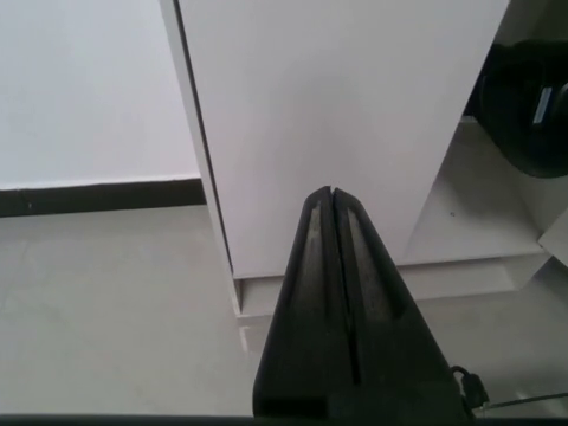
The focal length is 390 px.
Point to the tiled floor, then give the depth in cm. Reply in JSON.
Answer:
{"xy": [78, 309], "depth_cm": 56.0}

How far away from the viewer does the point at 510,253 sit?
49.3 cm

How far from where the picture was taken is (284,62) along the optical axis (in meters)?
0.261

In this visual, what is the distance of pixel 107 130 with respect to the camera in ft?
1.821

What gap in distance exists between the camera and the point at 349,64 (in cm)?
26.7

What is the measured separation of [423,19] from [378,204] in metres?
0.182

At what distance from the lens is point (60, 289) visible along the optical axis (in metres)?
0.577

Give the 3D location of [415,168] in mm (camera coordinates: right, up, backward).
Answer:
(121, 41, -351)

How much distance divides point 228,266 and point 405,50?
289mm

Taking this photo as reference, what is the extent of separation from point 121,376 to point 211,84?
0.417 meters

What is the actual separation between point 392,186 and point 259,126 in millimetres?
147

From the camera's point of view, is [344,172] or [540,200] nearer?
[344,172]

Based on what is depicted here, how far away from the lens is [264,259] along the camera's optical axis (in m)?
0.433

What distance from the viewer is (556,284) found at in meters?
0.593

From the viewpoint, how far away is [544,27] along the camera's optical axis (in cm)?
48.1

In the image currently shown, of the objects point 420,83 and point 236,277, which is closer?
point 420,83

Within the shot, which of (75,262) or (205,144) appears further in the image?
(75,262)

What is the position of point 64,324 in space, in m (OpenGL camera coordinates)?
(-0.307, -0.156, -0.546)
